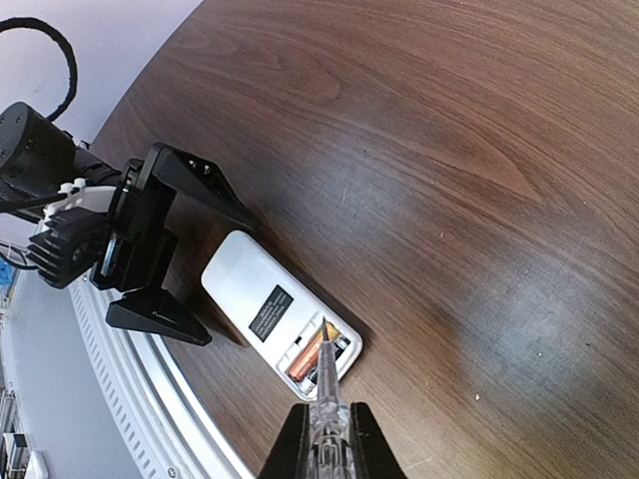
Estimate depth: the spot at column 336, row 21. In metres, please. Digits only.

0.300

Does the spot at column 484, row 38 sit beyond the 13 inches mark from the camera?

no

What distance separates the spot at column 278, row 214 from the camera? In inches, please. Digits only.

10.2

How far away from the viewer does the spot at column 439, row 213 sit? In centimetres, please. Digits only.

20.3

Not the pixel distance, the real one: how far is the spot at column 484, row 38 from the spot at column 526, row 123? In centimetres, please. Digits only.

9.1

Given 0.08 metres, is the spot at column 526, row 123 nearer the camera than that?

no

